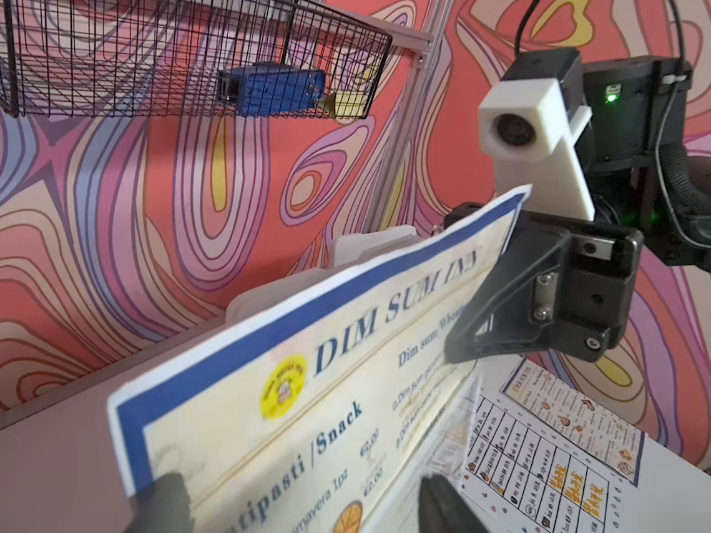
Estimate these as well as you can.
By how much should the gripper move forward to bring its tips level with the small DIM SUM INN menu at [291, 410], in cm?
1.8 cm
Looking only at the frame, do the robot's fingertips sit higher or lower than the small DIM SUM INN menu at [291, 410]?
lower
